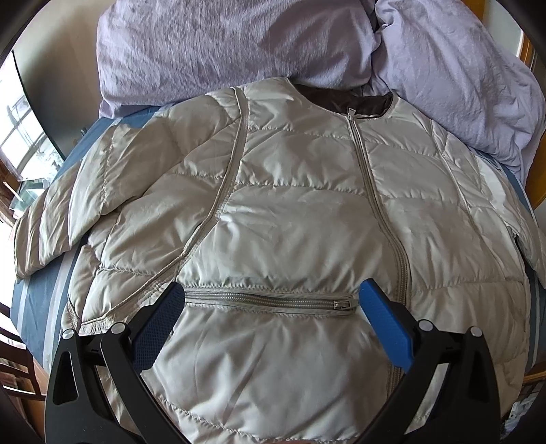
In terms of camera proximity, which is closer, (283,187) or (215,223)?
(215,223)

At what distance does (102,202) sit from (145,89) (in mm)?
286

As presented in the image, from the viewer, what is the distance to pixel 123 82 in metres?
0.281

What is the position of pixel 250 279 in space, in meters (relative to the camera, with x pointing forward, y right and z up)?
(0.126, -0.013, -0.036)

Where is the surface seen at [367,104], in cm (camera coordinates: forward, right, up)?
(28.6, 15.9, 19.5)

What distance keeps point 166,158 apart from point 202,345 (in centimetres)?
19.7

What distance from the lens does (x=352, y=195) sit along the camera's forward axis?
7.30 inches

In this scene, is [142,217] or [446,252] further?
[142,217]

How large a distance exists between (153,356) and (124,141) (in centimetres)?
26.0

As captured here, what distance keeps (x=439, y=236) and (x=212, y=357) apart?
0.643ft

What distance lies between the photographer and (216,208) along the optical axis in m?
0.180

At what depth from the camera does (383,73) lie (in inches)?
11.02

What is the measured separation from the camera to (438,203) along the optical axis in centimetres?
17.5

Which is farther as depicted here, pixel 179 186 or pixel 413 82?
pixel 413 82

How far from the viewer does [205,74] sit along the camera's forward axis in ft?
0.962

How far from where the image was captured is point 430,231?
0.477 ft

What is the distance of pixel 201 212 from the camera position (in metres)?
0.177

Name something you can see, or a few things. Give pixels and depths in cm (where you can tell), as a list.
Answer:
- pale cream quilted jacket [290,212]: 15.7 cm
- horizontal pocket zipper [270,301]: 11.9 cm
- blue striped bed sheet [38,307]
